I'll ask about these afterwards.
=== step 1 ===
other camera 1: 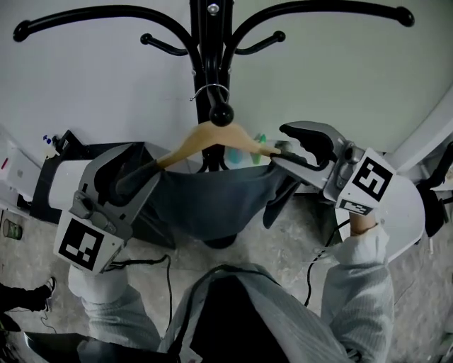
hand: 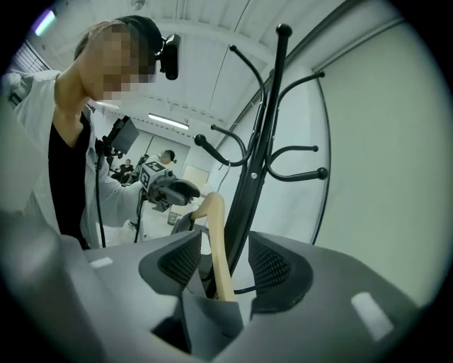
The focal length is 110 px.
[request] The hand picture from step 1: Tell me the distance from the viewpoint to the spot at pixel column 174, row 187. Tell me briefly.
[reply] Somewhere near 0.31 metres.
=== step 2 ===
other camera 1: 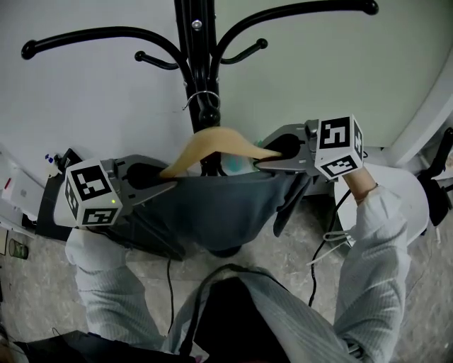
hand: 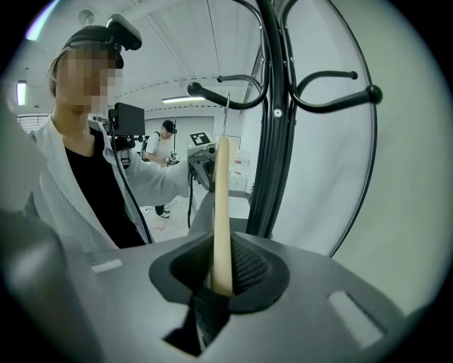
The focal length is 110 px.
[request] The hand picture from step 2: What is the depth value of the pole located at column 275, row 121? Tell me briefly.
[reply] Looks like 0.13 metres.
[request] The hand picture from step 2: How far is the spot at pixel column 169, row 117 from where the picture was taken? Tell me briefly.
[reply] 3.78 metres from the camera.
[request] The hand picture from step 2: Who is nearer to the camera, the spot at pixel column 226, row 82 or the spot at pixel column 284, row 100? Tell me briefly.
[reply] The spot at pixel column 284, row 100, it seems.
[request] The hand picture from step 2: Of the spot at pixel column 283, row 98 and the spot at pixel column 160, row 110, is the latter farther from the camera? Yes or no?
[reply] yes
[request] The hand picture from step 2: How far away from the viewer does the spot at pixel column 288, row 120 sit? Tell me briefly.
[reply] Somewhere near 0.13 metres.
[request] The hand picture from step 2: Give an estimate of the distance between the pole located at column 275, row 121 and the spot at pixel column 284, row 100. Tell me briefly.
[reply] Around 0.04 metres.
